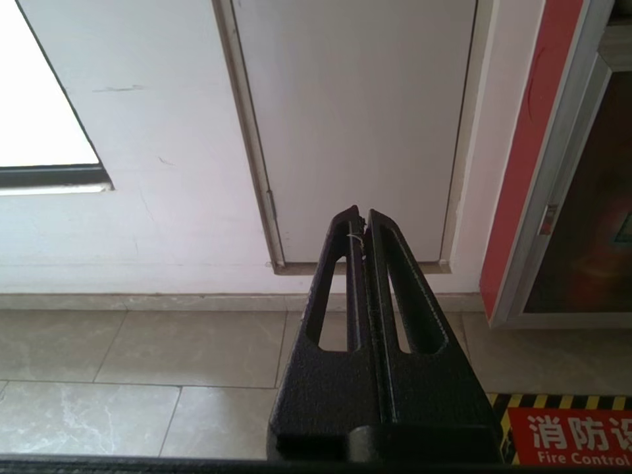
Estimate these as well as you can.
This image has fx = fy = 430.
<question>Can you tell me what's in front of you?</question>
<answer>My black gripper is pointing towards a closed white door in a pale wall, with a tiled floor below and a red-edged cabinet on the right.</answer>
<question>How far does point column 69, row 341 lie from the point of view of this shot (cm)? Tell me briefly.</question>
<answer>154.5 cm.</answer>
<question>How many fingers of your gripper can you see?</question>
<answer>I can see two fingers.</answer>
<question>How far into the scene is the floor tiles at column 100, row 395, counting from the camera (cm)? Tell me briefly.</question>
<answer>Maybe 137.1 cm.</answer>
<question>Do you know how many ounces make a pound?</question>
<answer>There are 16 ounces in a pound.</answer>
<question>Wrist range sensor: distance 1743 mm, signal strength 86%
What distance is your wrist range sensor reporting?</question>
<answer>1743 mm</answer>
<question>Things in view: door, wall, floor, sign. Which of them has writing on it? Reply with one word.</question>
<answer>Sign</answer>
